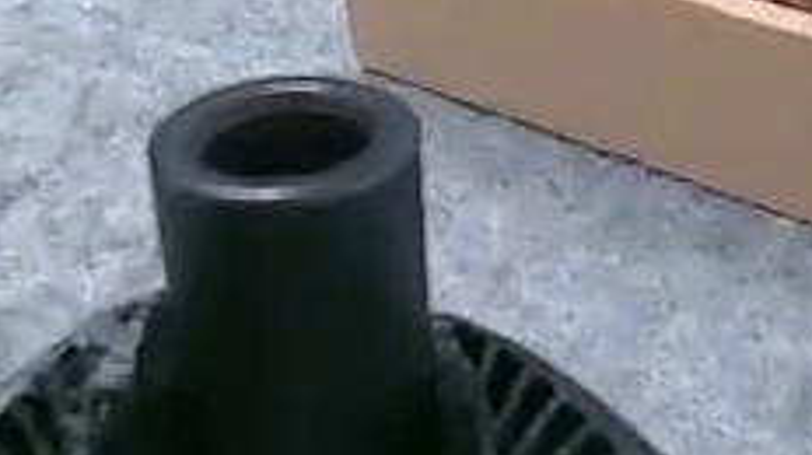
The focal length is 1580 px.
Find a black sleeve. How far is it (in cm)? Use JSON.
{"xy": [292, 341], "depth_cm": 11.6}
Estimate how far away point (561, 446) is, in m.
0.117
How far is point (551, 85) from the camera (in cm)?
27.6
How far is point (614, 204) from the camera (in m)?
0.272
